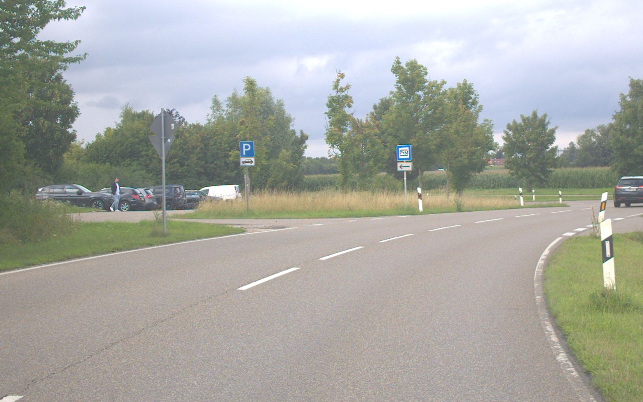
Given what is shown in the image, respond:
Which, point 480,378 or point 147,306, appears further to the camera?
point 147,306

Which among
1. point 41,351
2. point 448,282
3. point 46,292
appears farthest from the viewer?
point 448,282

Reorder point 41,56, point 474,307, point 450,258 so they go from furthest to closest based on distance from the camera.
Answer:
point 41,56 → point 450,258 → point 474,307

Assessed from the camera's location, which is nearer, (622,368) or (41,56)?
(622,368)

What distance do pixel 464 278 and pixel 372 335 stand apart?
696 centimetres

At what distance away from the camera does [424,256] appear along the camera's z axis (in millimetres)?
23388

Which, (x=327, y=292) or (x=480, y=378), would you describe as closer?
(x=480, y=378)

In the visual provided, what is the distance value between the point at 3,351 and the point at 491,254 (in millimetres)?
15038

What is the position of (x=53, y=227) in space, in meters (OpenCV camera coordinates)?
(-6.37, 0.63, 30.07)

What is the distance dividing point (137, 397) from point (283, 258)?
1378 cm

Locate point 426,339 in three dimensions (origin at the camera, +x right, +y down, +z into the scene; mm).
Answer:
(975, 1287, 11813)

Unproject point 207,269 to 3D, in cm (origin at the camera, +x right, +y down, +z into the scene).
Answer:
(-174, 104, 1935)

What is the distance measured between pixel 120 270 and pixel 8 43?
34.1ft

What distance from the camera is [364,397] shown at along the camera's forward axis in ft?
28.4

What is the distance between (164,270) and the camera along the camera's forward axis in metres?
19.3

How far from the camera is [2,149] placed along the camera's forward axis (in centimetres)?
2936

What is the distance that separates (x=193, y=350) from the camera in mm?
10865

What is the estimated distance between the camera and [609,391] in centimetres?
899

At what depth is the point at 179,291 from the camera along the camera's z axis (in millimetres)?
16021

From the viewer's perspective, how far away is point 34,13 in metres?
26.3

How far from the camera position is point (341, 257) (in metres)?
22.8

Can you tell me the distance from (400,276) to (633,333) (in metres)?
7.08

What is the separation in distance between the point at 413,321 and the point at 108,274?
258 inches
